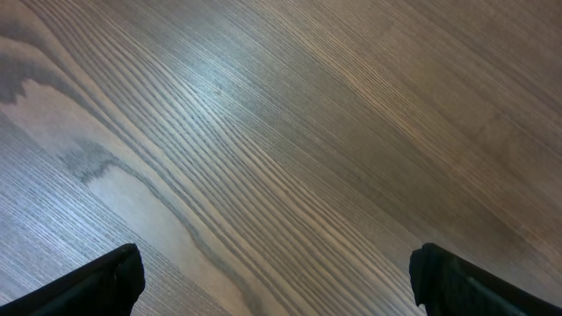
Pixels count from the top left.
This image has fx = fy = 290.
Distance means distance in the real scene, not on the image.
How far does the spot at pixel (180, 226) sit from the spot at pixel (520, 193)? 38.7 centimeters
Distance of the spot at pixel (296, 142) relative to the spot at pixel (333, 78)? 8.8 centimeters
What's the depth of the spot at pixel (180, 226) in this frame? 29.6 centimeters
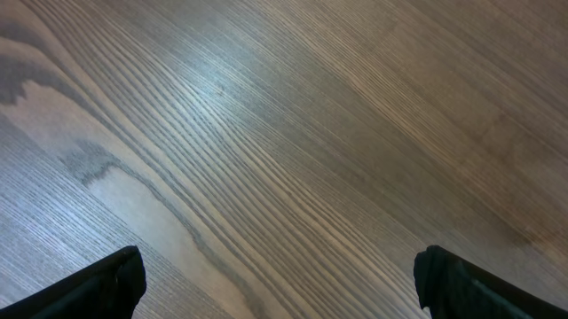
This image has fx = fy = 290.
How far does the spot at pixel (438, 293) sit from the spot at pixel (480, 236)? 29.4 centimeters
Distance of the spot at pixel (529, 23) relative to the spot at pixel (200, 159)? 44.0 centimeters
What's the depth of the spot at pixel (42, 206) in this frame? 28.9 centimeters
